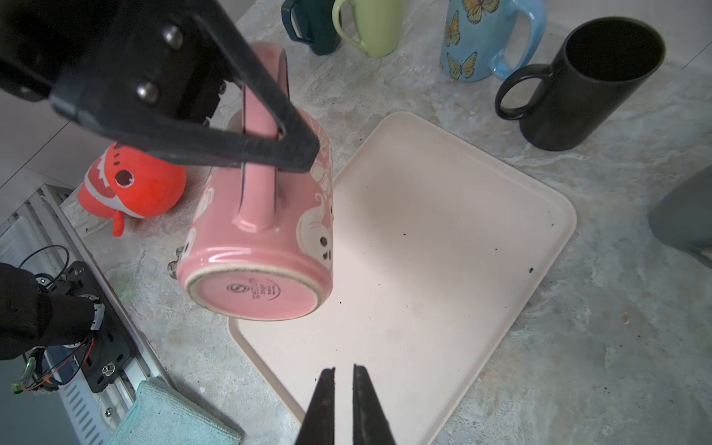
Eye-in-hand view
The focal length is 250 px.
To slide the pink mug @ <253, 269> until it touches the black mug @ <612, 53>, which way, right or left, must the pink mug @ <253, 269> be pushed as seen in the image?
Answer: Right.
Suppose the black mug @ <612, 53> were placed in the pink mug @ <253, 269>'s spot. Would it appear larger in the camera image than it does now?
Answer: Yes.
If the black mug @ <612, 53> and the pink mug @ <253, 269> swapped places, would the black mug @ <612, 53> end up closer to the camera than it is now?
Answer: Yes.
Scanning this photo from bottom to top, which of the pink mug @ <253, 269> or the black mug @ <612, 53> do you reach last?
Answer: The black mug.
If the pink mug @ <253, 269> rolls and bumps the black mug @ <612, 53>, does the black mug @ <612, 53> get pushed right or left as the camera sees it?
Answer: Right.
